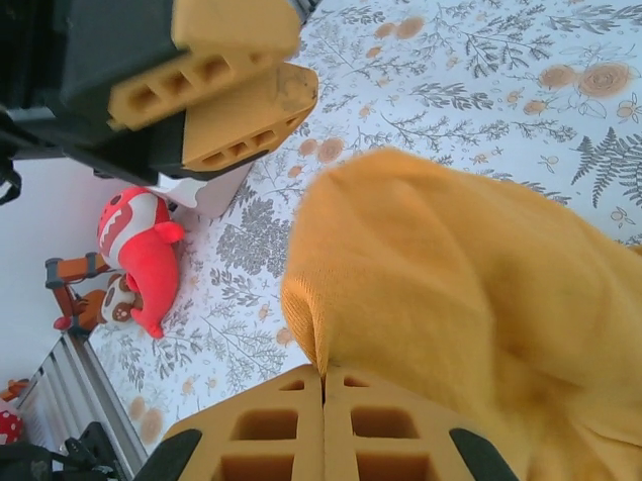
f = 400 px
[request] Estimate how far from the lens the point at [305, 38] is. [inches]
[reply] The point at [305, 38] sits about 26.1 in away.
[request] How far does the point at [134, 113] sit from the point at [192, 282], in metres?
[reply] approx 0.454 m
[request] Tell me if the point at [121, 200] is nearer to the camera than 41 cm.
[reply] No.
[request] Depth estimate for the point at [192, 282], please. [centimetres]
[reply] Estimated at 55.1 cm.
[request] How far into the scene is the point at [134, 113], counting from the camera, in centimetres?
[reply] The point at [134, 113] sits about 12.4 cm away.
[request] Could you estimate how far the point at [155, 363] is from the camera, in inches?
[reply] 20.6 in, roughly.
